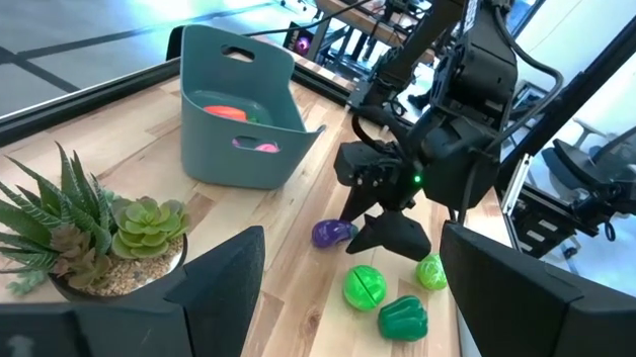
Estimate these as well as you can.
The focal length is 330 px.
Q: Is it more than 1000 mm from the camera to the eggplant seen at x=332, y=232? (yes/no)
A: no
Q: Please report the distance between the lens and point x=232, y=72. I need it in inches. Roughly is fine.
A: 23
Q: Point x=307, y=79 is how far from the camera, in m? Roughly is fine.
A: 0.82
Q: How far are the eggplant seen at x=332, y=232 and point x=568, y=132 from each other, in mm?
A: 3334
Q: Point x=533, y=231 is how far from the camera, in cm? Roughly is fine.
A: 85
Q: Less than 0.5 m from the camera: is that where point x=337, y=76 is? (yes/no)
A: no
